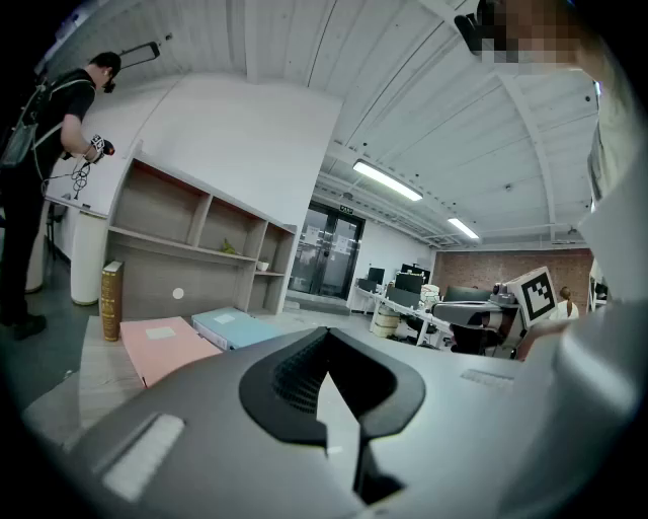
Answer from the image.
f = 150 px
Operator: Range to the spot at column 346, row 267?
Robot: Its depth is about 420.3 cm.
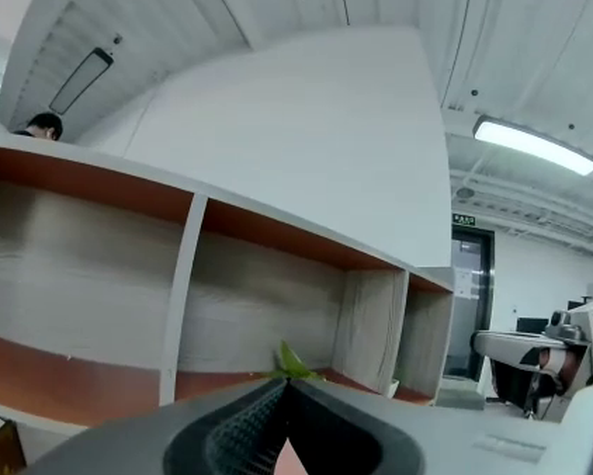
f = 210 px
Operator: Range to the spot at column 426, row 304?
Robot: Its depth is about 48.6 cm.
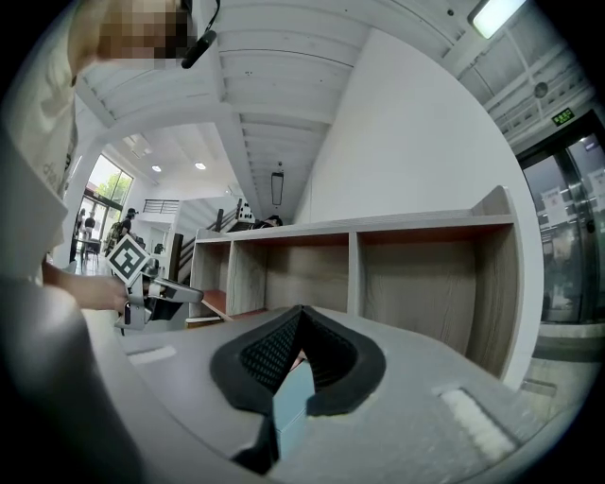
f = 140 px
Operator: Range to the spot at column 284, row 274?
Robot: Its depth is about 41.8 cm.
